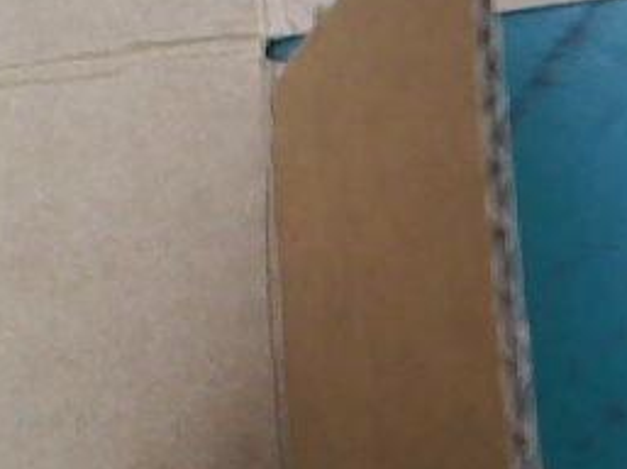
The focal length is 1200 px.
The distance from the camera to the spot at (589, 379) is 16.0 cm.
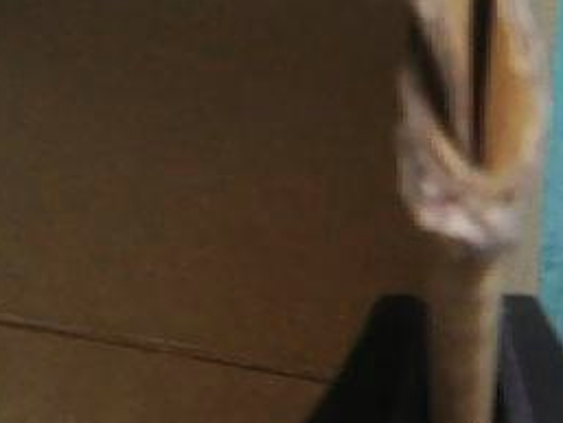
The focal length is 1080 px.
The distance from the camera to the spot at (393, 353) is 10.4 cm.
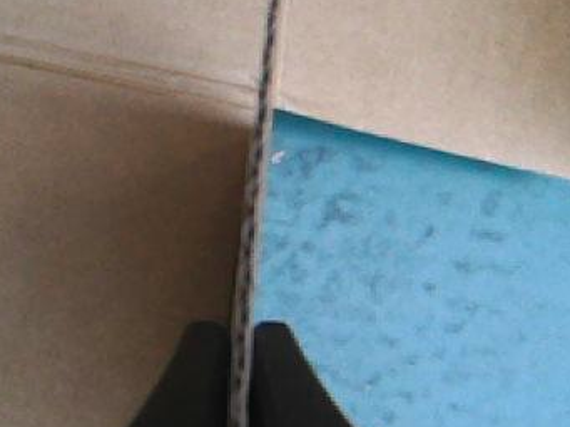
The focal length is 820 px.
The distance from the camera to the spot at (37, 417) is 19.0 cm.
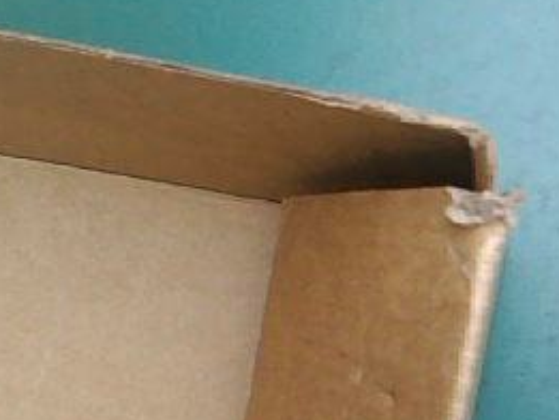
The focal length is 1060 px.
The distance from the camera to the spot at (448, 243) is 17.9 cm.
